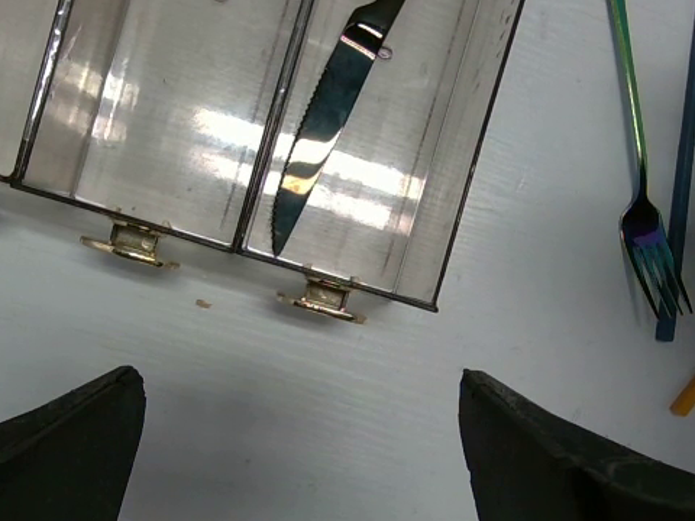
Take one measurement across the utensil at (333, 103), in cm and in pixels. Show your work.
Real size ≈ 1.9 cm
Edges: (315, 94), (351, 112)
Size in pixels = √((351 - 315)² + (112 - 94)²) = 40 px
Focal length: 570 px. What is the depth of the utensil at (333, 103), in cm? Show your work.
Distance from the camera = focal length · real size / size in pixels = 570 · 1.9 / 40 = 27.1 cm
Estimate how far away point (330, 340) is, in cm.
27.7
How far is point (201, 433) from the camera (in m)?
0.275
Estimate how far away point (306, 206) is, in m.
0.269
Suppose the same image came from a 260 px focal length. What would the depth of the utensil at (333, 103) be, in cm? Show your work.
Distance from the camera = focal length · real size / size in pixels = 260 · 1.9 / 40 = 12.3 cm
